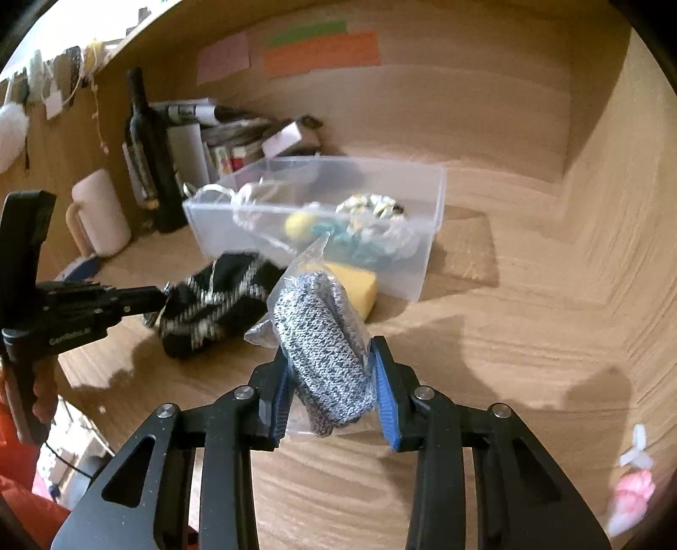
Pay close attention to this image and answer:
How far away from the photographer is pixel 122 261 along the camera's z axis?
1.068 feet

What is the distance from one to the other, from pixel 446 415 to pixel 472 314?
155mm

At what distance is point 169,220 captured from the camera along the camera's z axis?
0.36 meters

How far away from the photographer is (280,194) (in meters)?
0.28

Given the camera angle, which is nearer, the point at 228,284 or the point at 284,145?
the point at 228,284

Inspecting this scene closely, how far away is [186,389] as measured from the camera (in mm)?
161

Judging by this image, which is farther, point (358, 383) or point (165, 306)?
point (165, 306)

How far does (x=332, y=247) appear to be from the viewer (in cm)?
20.7

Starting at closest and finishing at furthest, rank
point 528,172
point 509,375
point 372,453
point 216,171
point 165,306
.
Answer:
1. point 372,453
2. point 509,375
3. point 165,306
4. point 528,172
5. point 216,171

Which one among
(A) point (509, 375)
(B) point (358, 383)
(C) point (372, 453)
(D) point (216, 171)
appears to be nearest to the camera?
(B) point (358, 383)

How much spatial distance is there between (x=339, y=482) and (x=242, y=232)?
222 mm

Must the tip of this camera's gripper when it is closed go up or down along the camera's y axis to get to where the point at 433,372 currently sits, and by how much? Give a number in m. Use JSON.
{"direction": "down", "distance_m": 0.026}

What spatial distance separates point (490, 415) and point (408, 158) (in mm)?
409

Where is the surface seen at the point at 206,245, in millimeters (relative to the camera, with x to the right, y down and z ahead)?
(-148, -41, 279)

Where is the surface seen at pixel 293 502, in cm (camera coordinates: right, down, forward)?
(-2.2, 12.0, 10.3)

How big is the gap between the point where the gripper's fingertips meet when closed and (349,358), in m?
0.03

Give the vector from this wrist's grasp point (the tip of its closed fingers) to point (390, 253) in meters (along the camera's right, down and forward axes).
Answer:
(0.041, -0.056, 0.059)

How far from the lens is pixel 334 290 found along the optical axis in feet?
0.37

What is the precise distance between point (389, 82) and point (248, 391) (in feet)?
1.41

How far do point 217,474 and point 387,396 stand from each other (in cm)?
5.7

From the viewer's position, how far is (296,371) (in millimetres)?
100

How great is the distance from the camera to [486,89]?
0.845 ft

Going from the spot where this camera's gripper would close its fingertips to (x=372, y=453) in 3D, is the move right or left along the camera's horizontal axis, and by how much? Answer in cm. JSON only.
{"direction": "right", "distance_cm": 2.2}

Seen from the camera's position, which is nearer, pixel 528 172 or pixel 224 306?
pixel 224 306

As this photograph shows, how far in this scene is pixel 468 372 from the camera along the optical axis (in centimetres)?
15.5

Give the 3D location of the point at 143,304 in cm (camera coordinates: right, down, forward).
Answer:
(-15.1, 1.9, 16.9)

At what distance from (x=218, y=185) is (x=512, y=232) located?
0.38 meters
